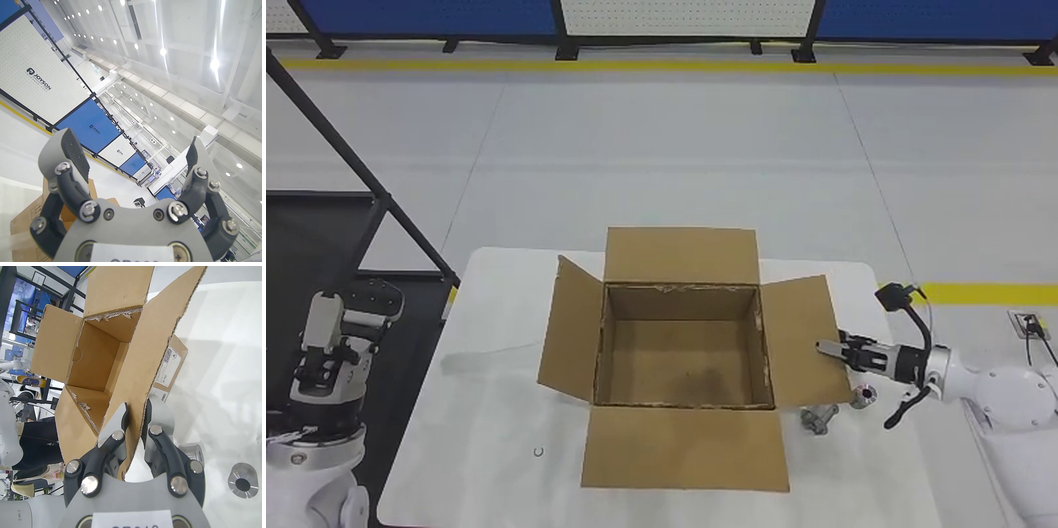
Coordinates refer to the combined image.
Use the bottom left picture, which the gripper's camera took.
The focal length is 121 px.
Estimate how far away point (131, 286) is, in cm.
20.0
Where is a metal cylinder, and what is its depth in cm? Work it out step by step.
Location: (243, 480)
Opposite edges: (227, 480), (257, 480)
Apparent span = 257 - 227 = 30 px
Physical span ~ 3.9 cm
Distance = focal length * physical span / apparent span = 121 * 3.9 / 30 = 15.7 cm
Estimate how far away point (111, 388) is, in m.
0.52
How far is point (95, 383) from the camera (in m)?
0.52
